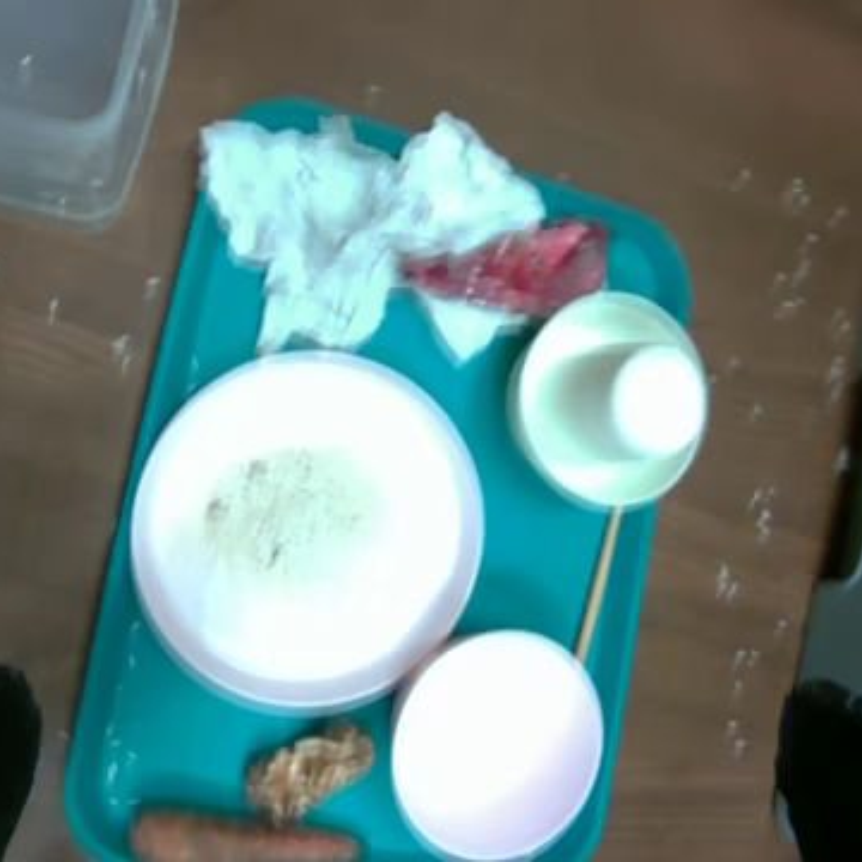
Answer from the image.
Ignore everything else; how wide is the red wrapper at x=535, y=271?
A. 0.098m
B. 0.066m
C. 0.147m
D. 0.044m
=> D
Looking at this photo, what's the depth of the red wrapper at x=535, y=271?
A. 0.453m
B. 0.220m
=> A
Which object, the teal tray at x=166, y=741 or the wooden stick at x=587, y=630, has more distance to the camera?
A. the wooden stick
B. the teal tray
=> A
